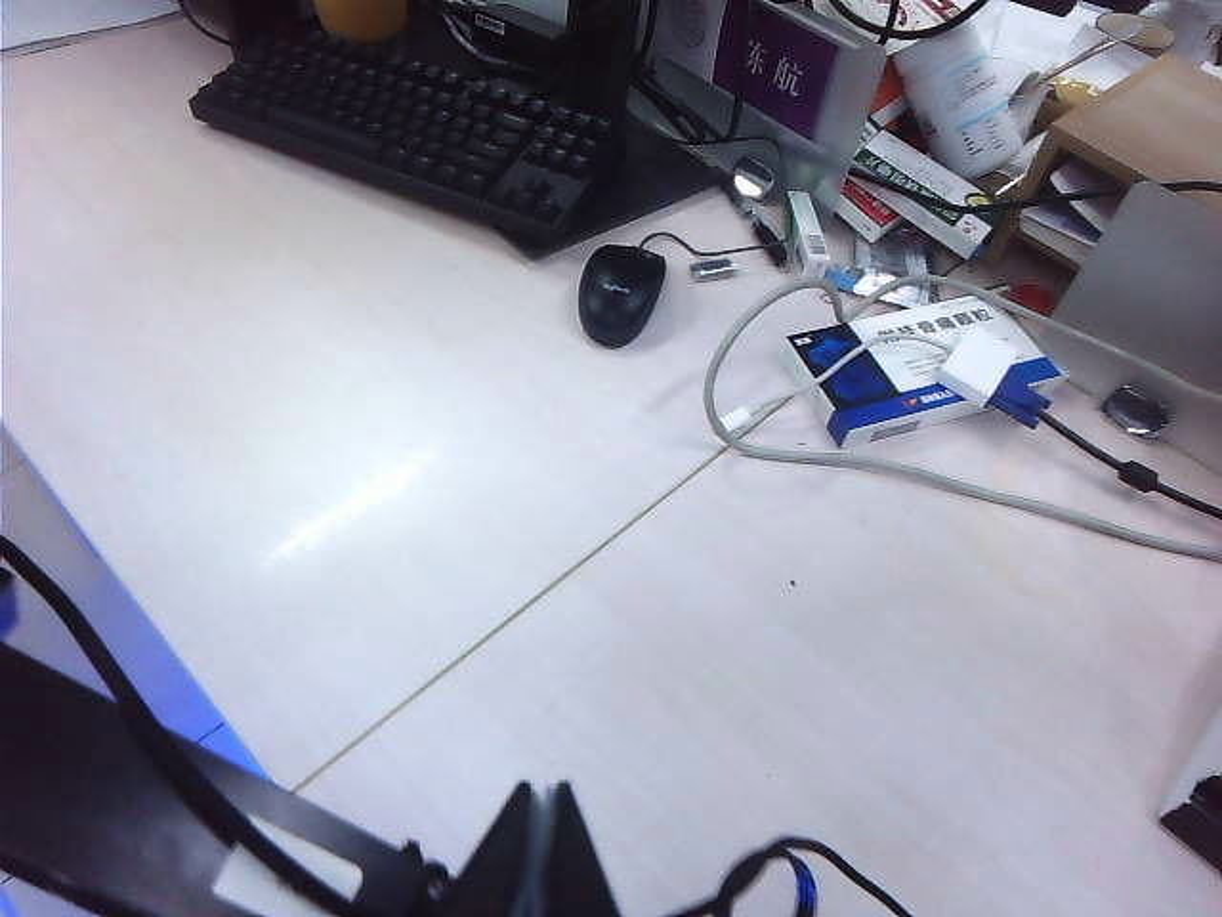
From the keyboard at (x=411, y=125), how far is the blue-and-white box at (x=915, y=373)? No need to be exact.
about 460 mm

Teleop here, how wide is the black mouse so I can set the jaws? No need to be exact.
about 61 mm

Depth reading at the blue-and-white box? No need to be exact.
about 636 mm

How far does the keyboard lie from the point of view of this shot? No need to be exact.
about 736 mm

